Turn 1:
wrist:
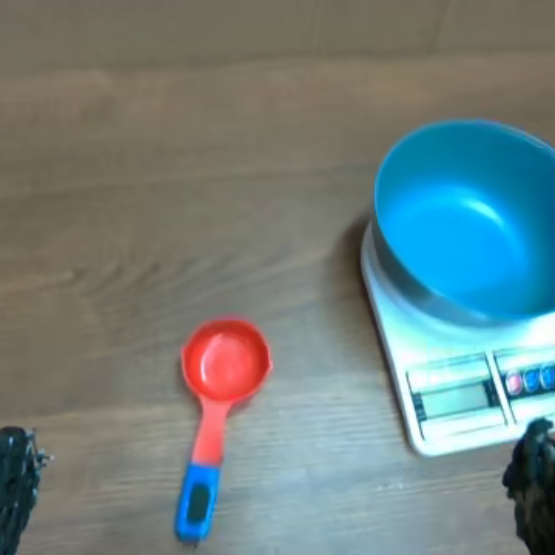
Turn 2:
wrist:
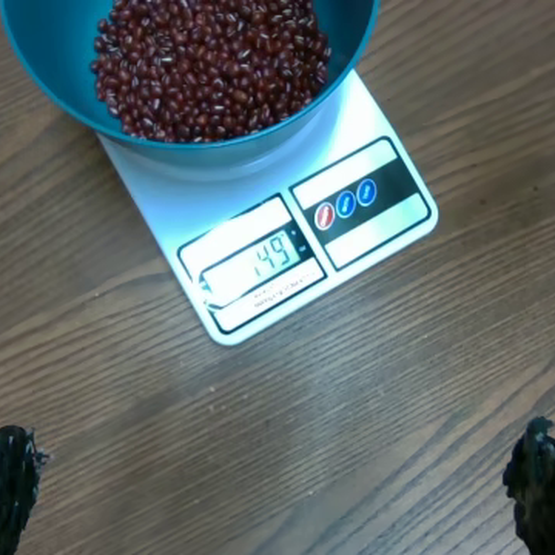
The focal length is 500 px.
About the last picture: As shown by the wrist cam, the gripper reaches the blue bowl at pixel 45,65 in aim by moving up.
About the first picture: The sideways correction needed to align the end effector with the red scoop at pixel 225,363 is 4 centimetres left.
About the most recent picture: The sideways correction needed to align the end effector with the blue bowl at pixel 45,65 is 11 centimetres left.
